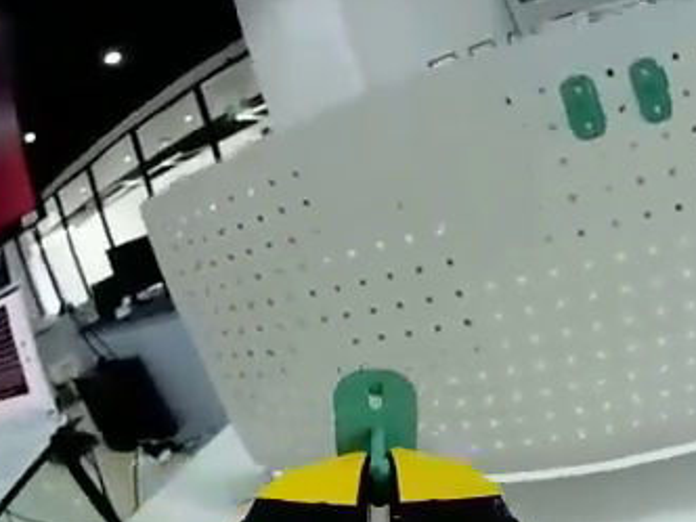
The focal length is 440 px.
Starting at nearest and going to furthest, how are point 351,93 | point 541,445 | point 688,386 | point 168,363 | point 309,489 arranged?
point 309,489 → point 688,386 → point 541,445 → point 168,363 → point 351,93

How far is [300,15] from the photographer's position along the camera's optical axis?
2500 millimetres

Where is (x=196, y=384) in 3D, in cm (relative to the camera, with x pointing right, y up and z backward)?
(-83.7, -67.8, -226.9)

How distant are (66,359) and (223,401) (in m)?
4.910

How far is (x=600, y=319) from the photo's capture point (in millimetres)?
298

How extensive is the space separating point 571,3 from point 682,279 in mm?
2565

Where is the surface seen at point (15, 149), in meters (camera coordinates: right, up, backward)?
(-0.467, 0.148, -0.476)

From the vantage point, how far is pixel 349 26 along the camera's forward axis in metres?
2.487

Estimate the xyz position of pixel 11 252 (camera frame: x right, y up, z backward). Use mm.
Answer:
(-4737, 68, -4914)

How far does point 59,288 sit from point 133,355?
3.878 m

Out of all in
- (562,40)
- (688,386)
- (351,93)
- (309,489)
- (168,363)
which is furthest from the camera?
(351,93)

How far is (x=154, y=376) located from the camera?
7.774 ft

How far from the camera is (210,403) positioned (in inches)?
89.27

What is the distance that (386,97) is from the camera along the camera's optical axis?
31.5 centimetres

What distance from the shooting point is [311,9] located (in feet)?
8.085

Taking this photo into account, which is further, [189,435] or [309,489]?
[189,435]

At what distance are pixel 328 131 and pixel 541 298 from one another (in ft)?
0.697

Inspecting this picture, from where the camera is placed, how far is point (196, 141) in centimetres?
397.5

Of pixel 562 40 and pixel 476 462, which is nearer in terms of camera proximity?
pixel 562 40

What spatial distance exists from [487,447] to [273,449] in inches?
10.14

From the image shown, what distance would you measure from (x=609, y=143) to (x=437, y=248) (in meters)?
0.152

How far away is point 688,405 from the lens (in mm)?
282

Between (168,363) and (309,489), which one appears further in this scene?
(168,363)
